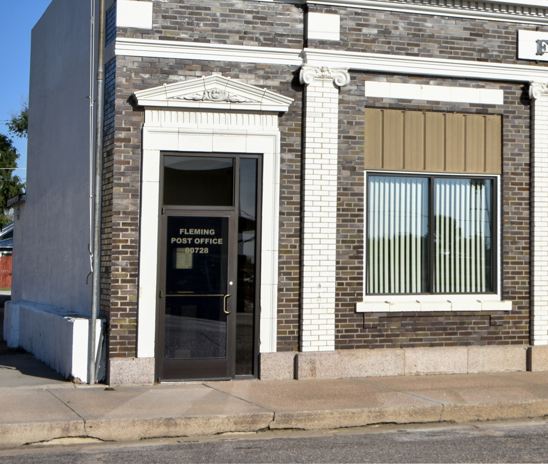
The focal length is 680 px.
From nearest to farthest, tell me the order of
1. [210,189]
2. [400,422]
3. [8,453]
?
1. [8,453]
2. [400,422]
3. [210,189]

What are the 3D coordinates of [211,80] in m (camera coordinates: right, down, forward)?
(-0.85, -2.05, 9.14)

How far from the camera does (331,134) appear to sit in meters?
9.56

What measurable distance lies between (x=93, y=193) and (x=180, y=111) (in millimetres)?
1771

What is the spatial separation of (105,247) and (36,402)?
2401mm

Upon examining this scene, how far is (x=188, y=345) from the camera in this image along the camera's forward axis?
29.9ft

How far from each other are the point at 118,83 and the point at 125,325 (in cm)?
320

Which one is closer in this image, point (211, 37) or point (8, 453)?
point (8, 453)

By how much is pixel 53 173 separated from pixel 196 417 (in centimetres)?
677

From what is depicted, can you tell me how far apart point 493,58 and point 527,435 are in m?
5.79

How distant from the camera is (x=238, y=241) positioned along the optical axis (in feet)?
30.6

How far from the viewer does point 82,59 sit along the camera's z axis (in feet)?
34.9

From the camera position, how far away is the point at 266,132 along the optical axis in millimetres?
9352

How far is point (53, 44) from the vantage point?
12320 millimetres

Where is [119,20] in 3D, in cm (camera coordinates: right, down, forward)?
(-206, -282, 902)

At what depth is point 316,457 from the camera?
600 cm

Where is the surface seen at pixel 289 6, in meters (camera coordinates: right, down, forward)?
(0.23, -3.18, 9.57)

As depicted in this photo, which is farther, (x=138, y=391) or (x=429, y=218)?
(x=429, y=218)

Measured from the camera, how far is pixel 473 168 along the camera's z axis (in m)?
10.2

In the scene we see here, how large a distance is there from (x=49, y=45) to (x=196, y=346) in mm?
6858

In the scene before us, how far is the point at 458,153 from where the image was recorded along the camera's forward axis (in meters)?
10.1

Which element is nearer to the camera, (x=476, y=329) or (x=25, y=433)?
(x=25, y=433)

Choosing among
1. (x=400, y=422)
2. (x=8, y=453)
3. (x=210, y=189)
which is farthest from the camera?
(x=210, y=189)
